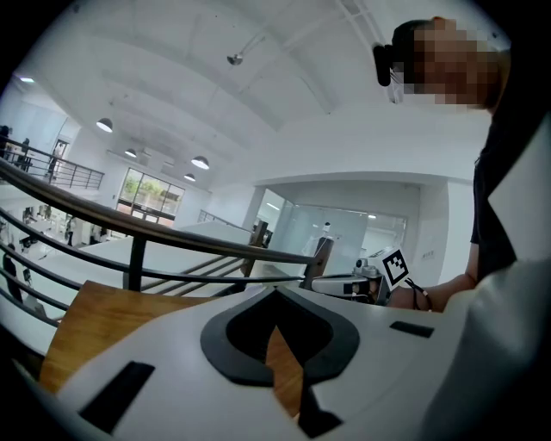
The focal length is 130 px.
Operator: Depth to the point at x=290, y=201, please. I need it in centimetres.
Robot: 458.7
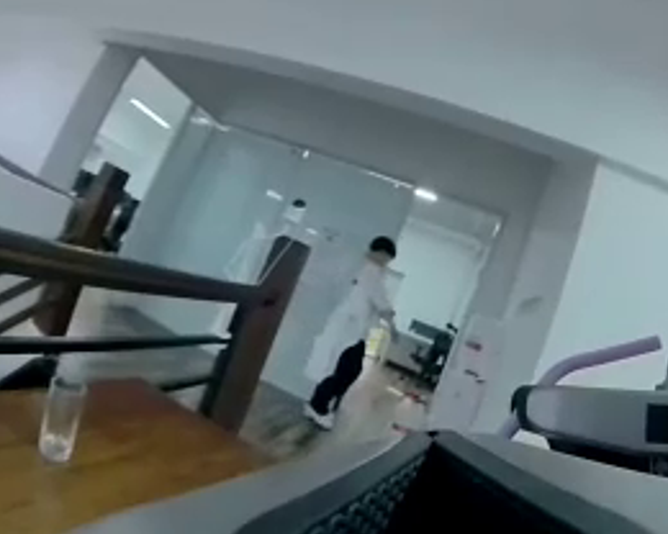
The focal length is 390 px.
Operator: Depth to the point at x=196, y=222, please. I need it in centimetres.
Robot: 449.1
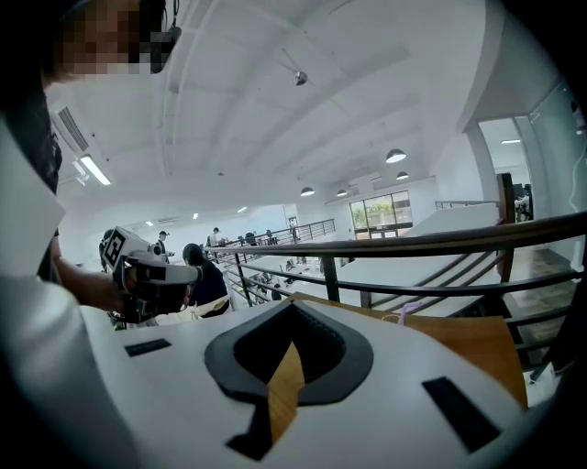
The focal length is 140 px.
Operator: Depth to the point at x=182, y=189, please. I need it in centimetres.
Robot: 409.7
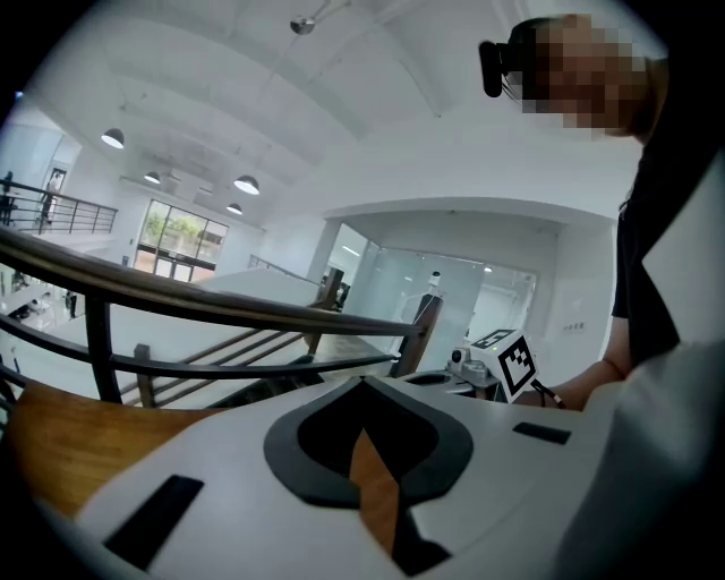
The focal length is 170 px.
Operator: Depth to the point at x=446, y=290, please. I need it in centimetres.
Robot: 315.5
